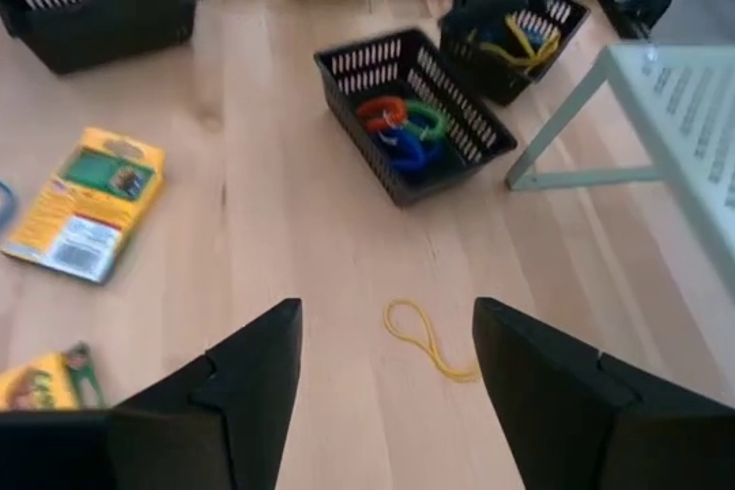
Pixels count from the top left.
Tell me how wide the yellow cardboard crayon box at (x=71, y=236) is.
76 mm.

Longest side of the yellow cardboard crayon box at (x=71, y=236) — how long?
113 mm.

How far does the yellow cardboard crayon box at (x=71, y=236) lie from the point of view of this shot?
312 mm.

